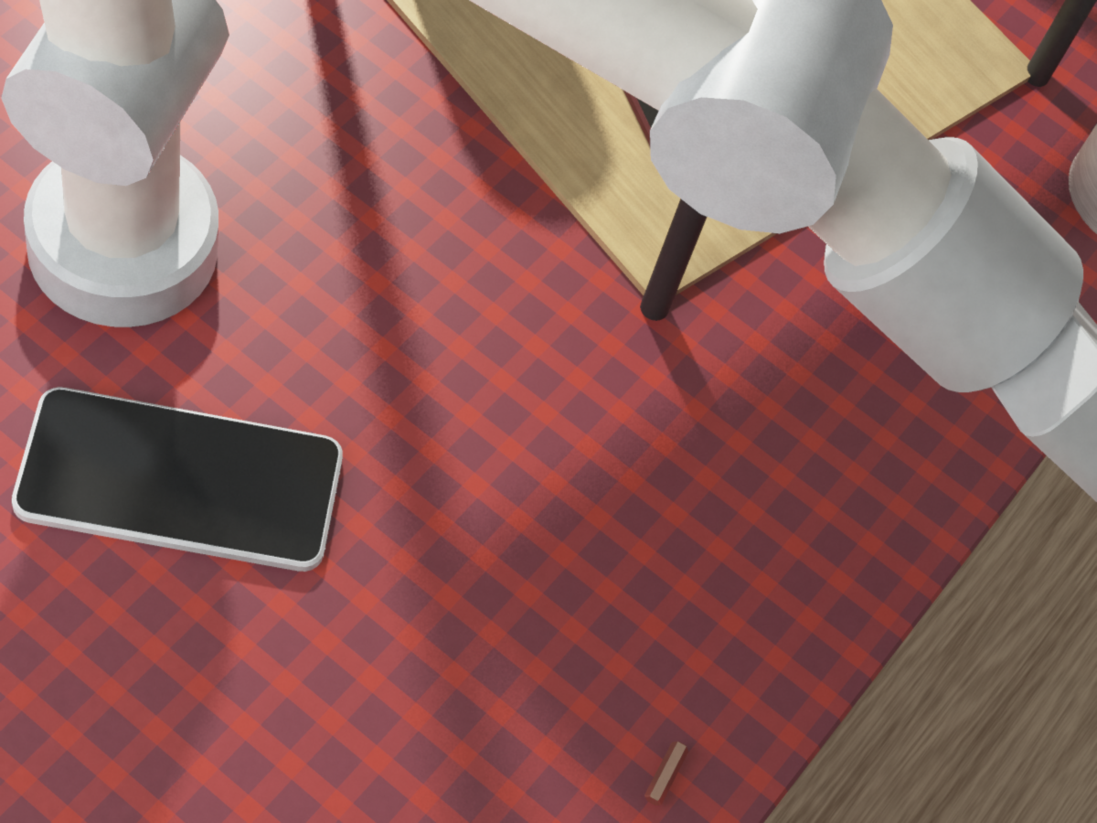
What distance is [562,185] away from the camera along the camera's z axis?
3.521ft

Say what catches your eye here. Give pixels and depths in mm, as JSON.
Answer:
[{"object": "phone", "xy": [178, 479], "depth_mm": 953}]

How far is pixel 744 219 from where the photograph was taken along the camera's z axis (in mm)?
756

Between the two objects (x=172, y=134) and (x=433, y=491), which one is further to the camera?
(x=433, y=491)

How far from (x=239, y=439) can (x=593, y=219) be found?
0.23 metres

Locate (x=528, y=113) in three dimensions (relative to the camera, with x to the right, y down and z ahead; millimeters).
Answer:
(-10, -158, 1092)

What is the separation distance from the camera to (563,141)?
1.09 meters

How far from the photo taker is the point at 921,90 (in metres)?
1.15

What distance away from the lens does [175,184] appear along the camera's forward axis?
953mm

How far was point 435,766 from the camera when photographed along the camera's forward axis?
3.000 ft

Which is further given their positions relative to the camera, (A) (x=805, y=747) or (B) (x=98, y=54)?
(A) (x=805, y=747)

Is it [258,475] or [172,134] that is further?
[258,475]

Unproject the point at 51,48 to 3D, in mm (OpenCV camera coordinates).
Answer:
(-206, -150, 852)

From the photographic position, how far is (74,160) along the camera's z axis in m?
0.89

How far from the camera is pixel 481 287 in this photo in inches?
40.97

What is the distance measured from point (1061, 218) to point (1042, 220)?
35.2 cm

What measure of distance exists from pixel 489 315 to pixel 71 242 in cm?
20.7

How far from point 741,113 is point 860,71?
5.4 cm
